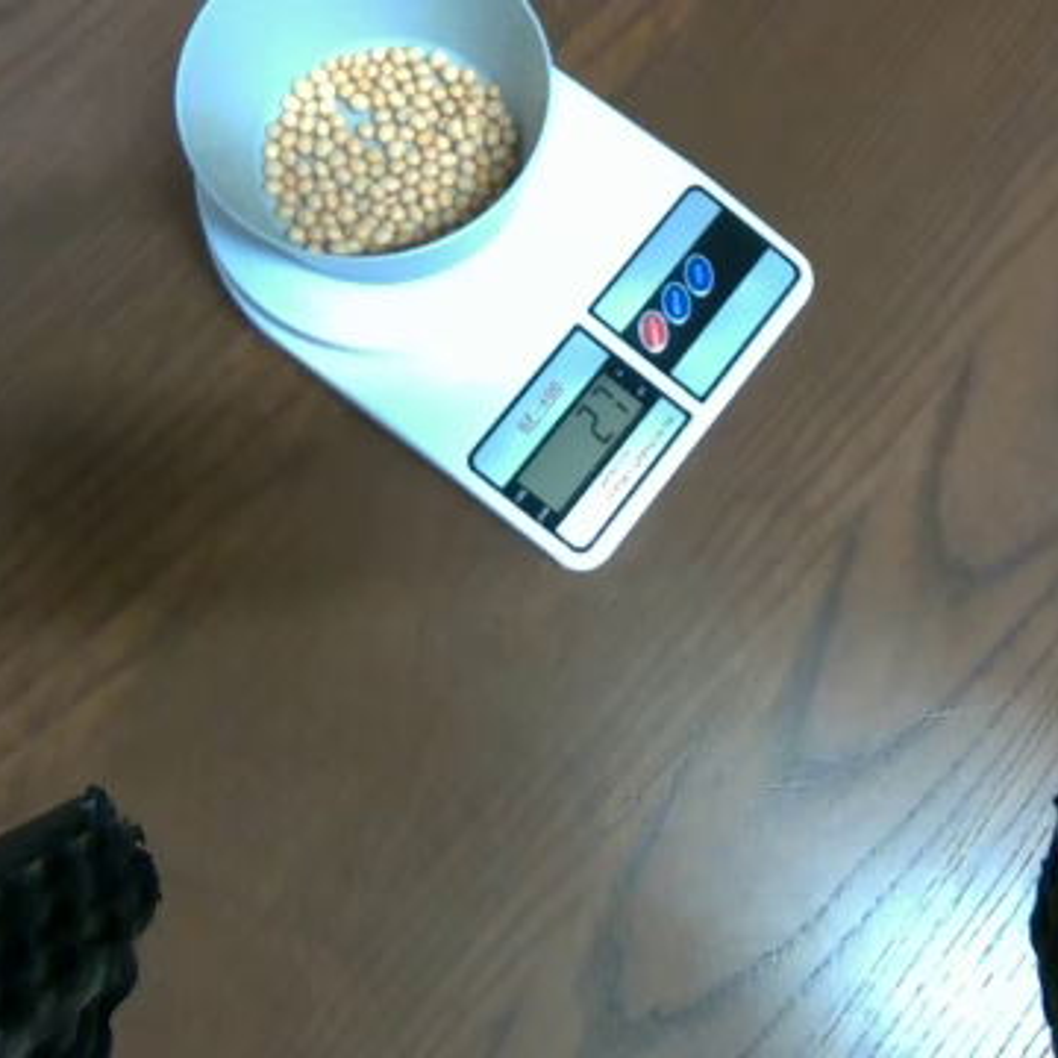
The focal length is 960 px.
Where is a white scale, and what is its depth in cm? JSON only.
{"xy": [551, 362], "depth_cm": 35.4}
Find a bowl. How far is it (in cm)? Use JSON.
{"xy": [263, 63], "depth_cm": 33.0}
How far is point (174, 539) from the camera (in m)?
0.361
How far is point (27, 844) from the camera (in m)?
0.081
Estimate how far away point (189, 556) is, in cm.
36.0
